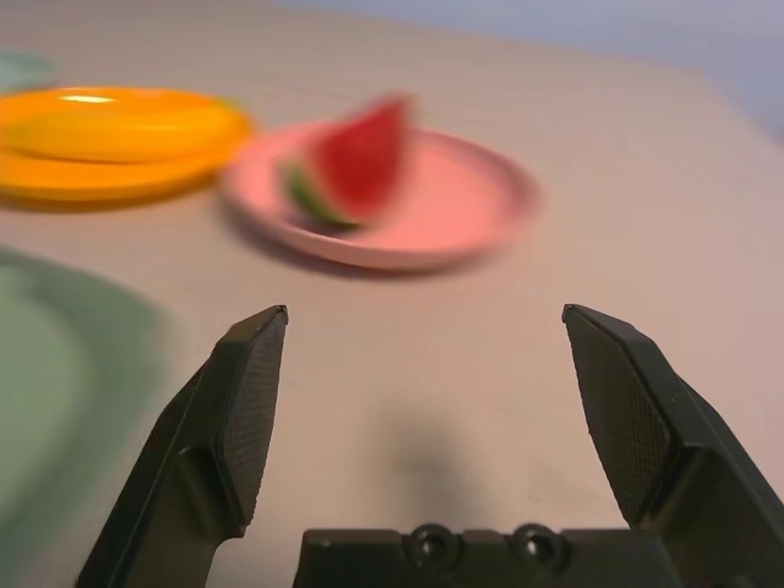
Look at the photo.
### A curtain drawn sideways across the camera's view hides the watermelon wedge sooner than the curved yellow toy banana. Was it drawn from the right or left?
right

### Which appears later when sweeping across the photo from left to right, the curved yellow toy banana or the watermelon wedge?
the watermelon wedge

